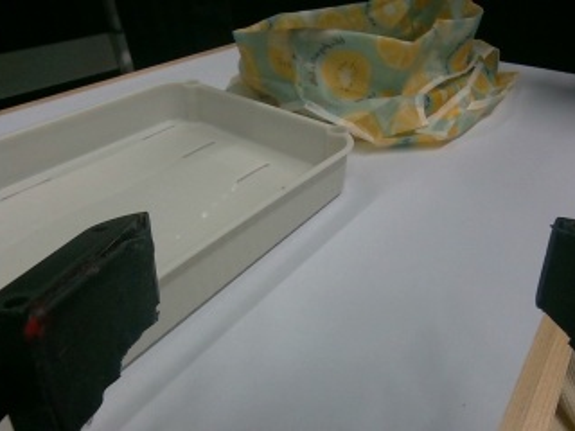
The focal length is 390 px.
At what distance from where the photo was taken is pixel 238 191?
0.950 feet

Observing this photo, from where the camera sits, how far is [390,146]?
33.6cm

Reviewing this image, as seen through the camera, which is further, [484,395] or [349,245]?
[349,245]

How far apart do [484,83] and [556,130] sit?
0.294 feet

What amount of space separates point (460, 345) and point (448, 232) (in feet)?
0.279

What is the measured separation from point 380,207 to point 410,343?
0.110 metres

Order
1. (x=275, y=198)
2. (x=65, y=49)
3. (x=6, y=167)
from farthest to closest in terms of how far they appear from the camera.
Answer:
(x=65, y=49) > (x=6, y=167) > (x=275, y=198)

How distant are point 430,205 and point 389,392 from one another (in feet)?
0.475

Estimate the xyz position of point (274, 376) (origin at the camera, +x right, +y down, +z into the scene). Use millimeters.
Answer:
(-6, 72, 175)

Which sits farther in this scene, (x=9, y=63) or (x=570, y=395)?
(x=9, y=63)

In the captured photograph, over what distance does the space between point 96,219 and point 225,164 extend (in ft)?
0.338

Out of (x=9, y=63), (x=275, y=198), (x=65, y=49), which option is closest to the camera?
(x=275, y=198)

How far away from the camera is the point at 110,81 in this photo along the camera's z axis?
19.24 inches

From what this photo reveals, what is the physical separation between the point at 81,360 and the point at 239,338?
131 millimetres

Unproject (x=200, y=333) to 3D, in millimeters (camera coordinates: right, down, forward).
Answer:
(-43, 58, 195)

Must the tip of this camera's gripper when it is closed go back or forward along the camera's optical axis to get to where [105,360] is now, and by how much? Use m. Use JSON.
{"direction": "back", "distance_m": 0.041}

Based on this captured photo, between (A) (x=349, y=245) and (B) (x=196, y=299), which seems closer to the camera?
(B) (x=196, y=299)

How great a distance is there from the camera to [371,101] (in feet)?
1.088

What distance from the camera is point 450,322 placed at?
192 millimetres

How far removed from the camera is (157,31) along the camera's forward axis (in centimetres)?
157.2

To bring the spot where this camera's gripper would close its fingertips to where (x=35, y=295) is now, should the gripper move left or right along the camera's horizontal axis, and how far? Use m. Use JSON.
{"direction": "left", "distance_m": 0.054}

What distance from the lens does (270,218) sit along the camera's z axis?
0.224m

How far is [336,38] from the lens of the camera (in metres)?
0.313

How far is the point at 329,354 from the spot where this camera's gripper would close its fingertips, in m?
0.090

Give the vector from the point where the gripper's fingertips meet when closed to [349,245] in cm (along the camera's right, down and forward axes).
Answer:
(2.2, 1.1, 12.8)

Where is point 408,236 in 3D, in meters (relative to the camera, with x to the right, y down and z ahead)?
(0.078, 0.013, 0.245)

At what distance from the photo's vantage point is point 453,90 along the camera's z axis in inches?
15.16
